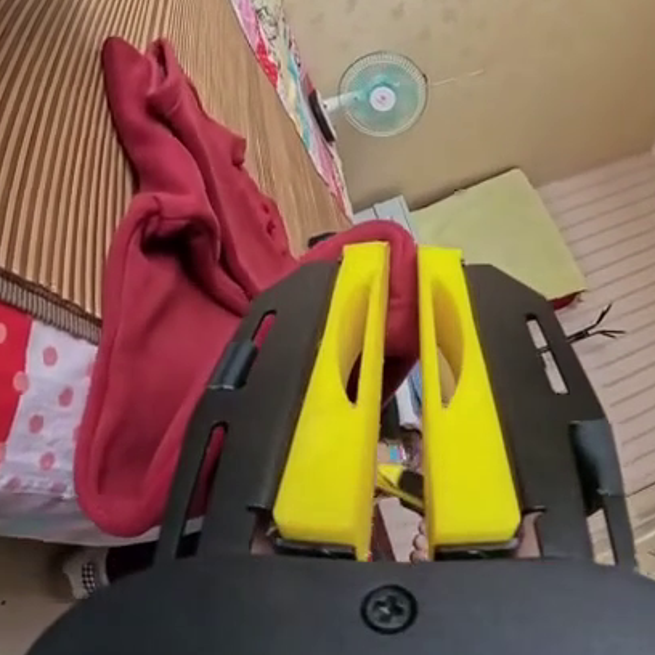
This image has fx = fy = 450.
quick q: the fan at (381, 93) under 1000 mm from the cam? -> no
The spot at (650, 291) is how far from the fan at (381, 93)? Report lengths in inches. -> 110.6
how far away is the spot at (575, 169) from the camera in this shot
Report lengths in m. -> 3.570
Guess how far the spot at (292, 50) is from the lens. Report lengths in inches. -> 78.3
